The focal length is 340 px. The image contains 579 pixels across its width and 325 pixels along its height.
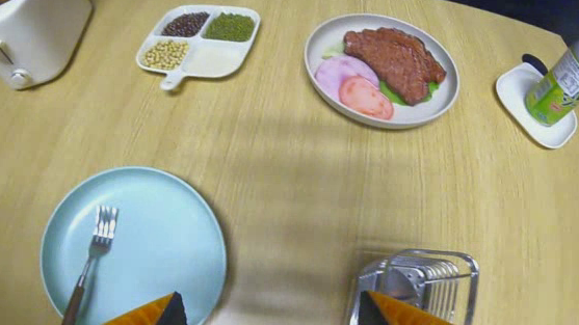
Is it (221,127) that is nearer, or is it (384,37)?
(221,127)

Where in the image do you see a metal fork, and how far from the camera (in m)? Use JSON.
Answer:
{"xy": [90, 265], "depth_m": 0.287}

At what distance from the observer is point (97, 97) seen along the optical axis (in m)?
0.404

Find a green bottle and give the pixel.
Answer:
(571,78)

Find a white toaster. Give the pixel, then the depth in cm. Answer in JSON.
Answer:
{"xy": [30, 31], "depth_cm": 32.7}

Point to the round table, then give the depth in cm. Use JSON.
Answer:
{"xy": [285, 171], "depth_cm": 35.1}

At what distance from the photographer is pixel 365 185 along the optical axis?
343 mm

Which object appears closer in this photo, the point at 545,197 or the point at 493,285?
the point at 493,285

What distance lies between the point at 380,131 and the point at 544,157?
23.3 centimetres

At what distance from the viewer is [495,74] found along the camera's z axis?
0.423 m

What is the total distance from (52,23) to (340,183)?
0.473 m

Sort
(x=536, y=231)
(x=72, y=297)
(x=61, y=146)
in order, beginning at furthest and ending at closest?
(x=61, y=146), (x=536, y=231), (x=72, y=297)

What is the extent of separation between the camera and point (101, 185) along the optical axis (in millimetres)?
320

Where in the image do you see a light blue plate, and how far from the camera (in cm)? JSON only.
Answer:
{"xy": [150, 234], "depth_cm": 30.9}

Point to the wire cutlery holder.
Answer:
(425, 286)

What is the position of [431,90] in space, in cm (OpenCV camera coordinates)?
(17.7, -10.2, 38.9)

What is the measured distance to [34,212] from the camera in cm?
31.4

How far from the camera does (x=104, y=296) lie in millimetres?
272

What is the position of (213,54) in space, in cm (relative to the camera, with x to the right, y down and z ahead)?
(-9.8, -16.2, 41.7)

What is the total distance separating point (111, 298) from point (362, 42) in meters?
0.443

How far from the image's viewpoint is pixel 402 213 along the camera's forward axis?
327 mm

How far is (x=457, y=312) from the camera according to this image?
274mm

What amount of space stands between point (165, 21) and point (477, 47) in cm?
48.8
